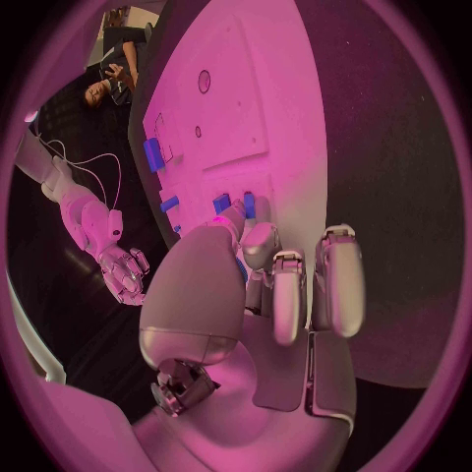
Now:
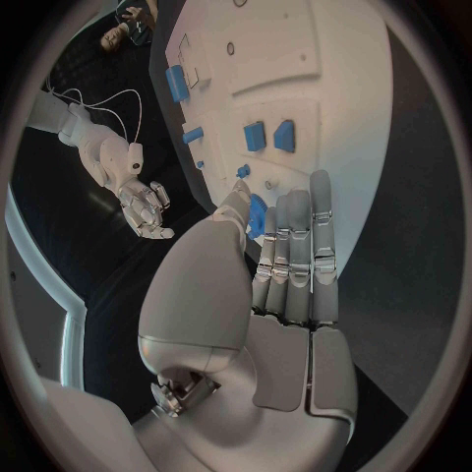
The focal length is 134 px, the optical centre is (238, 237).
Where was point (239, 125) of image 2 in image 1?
[209, 196]
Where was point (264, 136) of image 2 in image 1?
[229, 206]
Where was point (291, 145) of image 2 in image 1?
[252, 213]
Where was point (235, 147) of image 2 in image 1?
[207, 216]
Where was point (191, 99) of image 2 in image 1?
[167, 171]
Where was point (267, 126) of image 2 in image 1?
[232, 197]
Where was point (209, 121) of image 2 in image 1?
[184, 192]
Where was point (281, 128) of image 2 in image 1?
[243, 199]
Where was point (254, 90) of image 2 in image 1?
[219, 167]
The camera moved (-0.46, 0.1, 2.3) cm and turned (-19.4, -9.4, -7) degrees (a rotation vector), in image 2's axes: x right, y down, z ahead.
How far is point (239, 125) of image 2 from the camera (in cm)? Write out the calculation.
Same point in image 1: (209, 196)
Lens distortion: too large to triangulate
Depth by eye ~ 15.3 cm
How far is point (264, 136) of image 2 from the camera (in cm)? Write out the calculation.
Same point in image 1: (229, 206)
Lens distortion: too large to triangulate
Depth by eye ~ 12.9 cm
